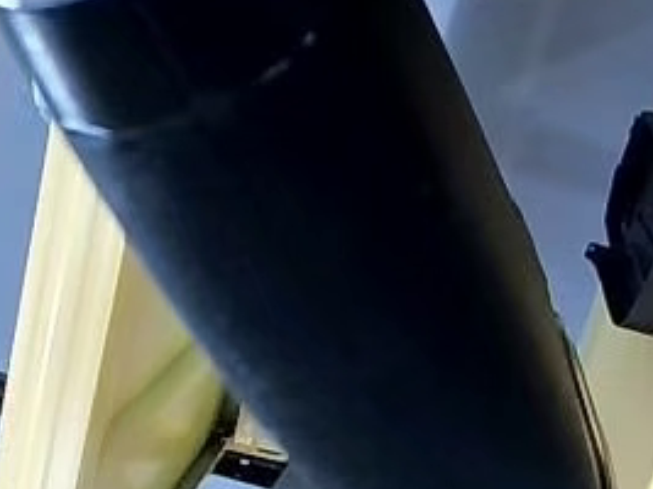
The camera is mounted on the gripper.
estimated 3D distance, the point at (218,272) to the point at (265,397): 15 mm
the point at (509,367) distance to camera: 71 mm
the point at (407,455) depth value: 73 mm
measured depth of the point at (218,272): 64 mm
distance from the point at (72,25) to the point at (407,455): 47 mm
